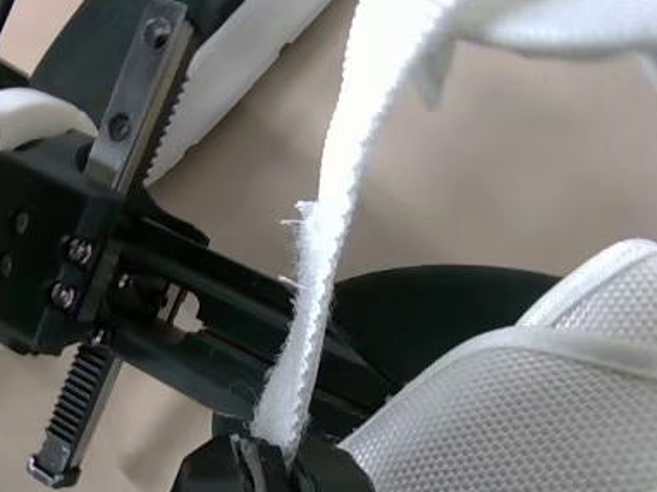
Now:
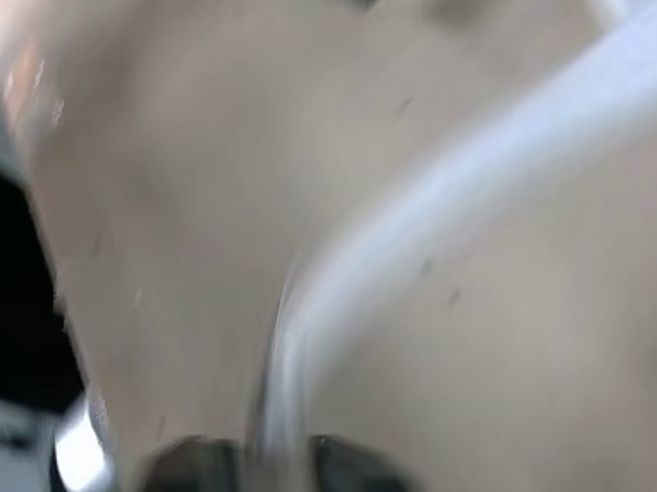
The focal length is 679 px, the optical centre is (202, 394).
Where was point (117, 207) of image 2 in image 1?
out of view
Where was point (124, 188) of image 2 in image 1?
out of view
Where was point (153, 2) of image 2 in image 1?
out of view
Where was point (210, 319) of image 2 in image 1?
out of view
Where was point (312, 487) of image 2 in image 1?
on the gripper
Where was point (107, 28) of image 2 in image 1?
out of view
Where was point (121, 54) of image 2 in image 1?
out of view
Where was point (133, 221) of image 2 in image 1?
out of view
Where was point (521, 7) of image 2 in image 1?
hidden
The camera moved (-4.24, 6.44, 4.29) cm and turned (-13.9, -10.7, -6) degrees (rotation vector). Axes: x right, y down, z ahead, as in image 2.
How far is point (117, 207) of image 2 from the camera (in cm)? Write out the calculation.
In image 1: out of view, so can't triangulate
Depth by eye: about 23.2 cm
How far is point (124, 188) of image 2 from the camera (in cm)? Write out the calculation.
In image 1: out of view, so can't triangulate
Depth by eye: about 23.1 cm
